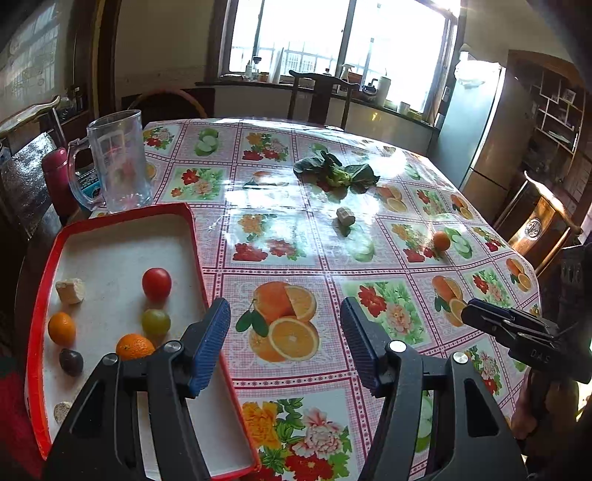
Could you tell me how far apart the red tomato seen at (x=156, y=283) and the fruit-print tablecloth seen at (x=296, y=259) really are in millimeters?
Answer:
160 mm
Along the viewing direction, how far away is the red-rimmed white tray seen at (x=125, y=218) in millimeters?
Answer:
250 mm
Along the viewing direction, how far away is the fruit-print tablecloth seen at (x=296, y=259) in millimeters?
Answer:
274 mm
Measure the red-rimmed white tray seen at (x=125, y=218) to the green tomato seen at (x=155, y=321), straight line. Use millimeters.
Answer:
166 mm
